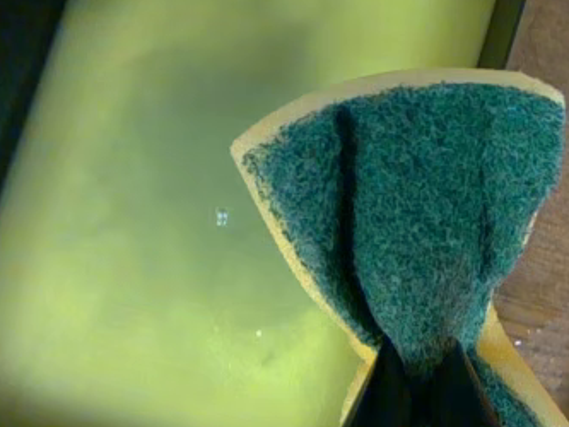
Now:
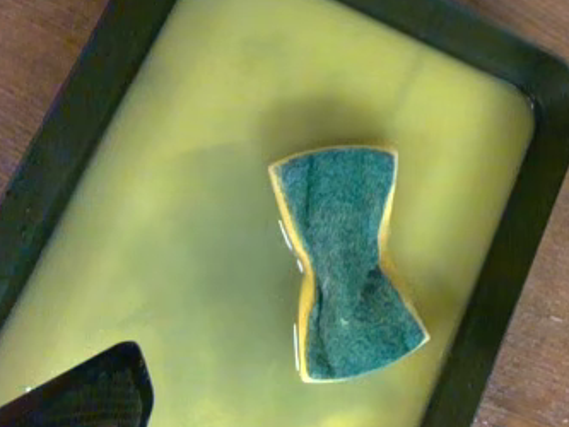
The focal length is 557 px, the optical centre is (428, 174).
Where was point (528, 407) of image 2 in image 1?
[529, 291]
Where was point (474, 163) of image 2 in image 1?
[436, 31]
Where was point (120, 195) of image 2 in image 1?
[75, 107]
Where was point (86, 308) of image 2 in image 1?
[59, 219]
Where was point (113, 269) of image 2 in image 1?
[79, 179]
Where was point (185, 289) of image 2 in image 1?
[149, 193]
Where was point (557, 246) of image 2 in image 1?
hidden
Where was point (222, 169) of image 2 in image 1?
[171, 70]
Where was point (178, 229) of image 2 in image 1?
[135, 135]
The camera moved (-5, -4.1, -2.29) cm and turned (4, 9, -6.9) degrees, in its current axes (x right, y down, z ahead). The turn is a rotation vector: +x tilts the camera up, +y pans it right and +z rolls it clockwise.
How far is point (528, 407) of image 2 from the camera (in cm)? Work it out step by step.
Same point in image 1: (529, 291)
Lens distortion: small
Without the rotation = (529, 291) rotated by (-4, -9, 6.9) degrees = (424, 336)
Shift in x = 424 − 528 = -104 px
Pixels from centre = 424 − 428 = -4 px
Depth = (focal length × move right − pixels from centre × move ahead) / shift = (557 × (-5) − (-4) × (-2.29)) / (-104) = (-2785 − 9.16) / (-104) = -2794.16 / (-104) = 26.9 cm
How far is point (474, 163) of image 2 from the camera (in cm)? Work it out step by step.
Same point in image 1: (436, 31)
Lens distortion: small
Without the rotation = (436, 31) rotated by (-4, -9, 6.9) degrees = (363, 68)
Shift in x = 363 − 474 = -111 px
Pixels from centre = 363 − 428 = -65 px
Depth = (focal length × move right − pixels from centre × move ahead) / shift = (557 × (-5) − (-65) × (-2.29)) / (-111) = (-2785 − 148.85) / (-111) = -2933.85 / (-111) = 26.4 cm
